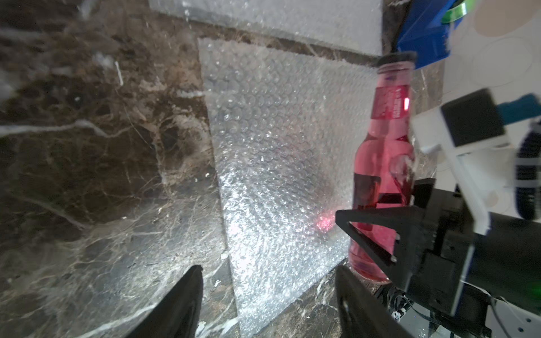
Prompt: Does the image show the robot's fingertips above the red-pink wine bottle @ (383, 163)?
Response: No.

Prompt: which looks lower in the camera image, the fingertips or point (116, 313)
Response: Point (116, 313).

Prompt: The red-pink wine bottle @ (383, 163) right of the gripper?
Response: Yes.

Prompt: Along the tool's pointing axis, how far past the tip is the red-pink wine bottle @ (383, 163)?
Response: Roughly 10.1 centimetres.

